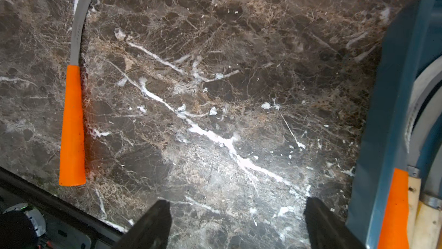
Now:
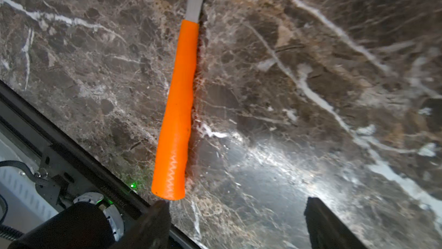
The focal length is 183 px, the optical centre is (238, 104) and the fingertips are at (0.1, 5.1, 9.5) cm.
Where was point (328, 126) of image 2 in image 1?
[162, 110]
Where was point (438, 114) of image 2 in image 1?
[211, 90]
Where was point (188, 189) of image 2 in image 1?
[91, 180]
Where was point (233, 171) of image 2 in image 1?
[117, 156]
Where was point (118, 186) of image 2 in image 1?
[41, 194]
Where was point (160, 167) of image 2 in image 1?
[64, 165]
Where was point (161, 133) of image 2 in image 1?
[62, 141]
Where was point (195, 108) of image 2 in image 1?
[87, 120]
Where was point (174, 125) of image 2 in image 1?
[68, 132]
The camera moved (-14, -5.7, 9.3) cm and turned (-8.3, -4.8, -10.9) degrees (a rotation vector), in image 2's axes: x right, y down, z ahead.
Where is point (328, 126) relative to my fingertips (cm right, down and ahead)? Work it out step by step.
Match in image 1: (162, 110)
Lens distortion: small
Corrected for the turn = (162, 110) rotated by (8.3, 4.8, 10.9) degrees = (181, 71)
Parallax in x = 181 − 328 = -147 px
Pixels from centre = 181 − 238 = -57 px
Depth = (focal length × move right − pixels from centre × move ahead) ÷ parallax = (183 × (-14) − (-57) × 9.3) ÷ (-147) = (-2562 − (-530.1)) ÷ (-147) = -2031.9 ÷ (-147) = 13.8 cm
Right of the camera ≈ 6.8 cm
Down from the camera ≈ 1.5 cm
Offset = (right, down, depth) − fingertips = (6.8, 1.5, 13.8) − (0.1, 5.1, 9.5) = (6.7, -3.6, 4.3) cm
Is that point where the fingertips would close? no
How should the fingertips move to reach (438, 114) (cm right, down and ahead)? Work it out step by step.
Match in image 1: (211, 90)
Lens distortion: small
Corrected for the turn = (211, 90) rotated by (8.3, 4.8, 10.9) degrees = (232, 60)
Parallax in x = 232 − 438 = -206 px
Pixels from centre = 232 − 238 = -6 px
Depth = (focal length × move right − pixels from centre × move ahead) ÷ parallax = (183 × (-14) − (-6) × 9.3) ÷ (-206) = (-2562 − (-55.8)) ÷ (-206) = -2506.2 ÷ (-206) = 12.2 cm
Right of the camera = (x − centre x) × depth ÷ focal length = (438 − 238) × 12.2 ÷ 183 = 13.3 cm
Down from the camera = (y − centre y) × depth ÷ focal length = (114 − 104) × 12.2 ÷ 183 = 0.7 cm
Offset = (right, down, depth) − fingertips = (13.3, 0.7, 12.2) − (0.1, 5.1, 9.5) = (13.2, -4.4, 2.7) cm
Is that point where the fingertips would close? no
